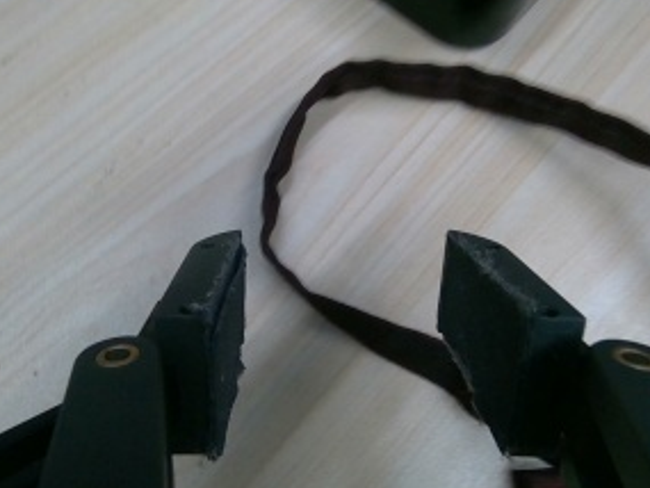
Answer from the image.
Estimate the camera's range to the spot at pixel (516, 388). In metres, please.
Answer:
0.075
I want to know how far the spot at pixel (236, 468) is from the spot at pixel (516, 388). In metres, please.
Answer:
0.086
What distance is the spot at pixel (480, 340) from the camera at, in metres?
Answer:
0.086
Compare the spot at pixel (242, 220) with the spot at pixel (575, 388): which one is closer to the camera?
Answer:
spot at pixel (575, 388)
Estimate the camera's range to the spot at pixel (236, 468). In metres, please.
Answer:
0.131
Range to the spot at pixel (432, 468), in metres?
Answer:
0.134
How far back from the lens is the spot at pixel (65, 347), in metres?
Answer:
0.137
